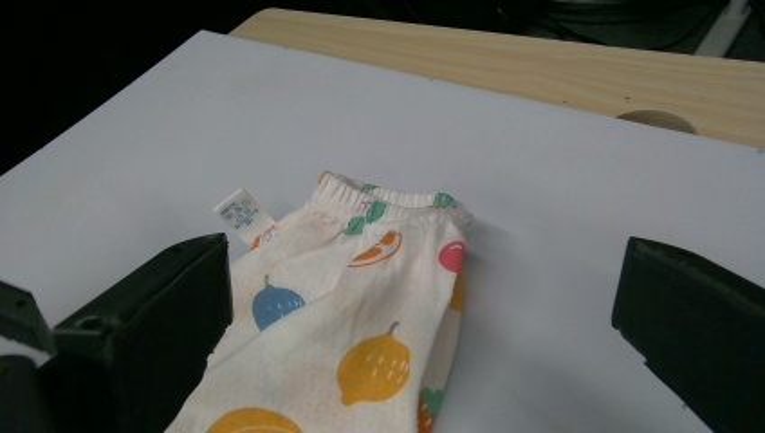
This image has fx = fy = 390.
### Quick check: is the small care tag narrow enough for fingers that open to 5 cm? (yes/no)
Yes

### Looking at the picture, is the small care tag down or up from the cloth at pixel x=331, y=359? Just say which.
Up

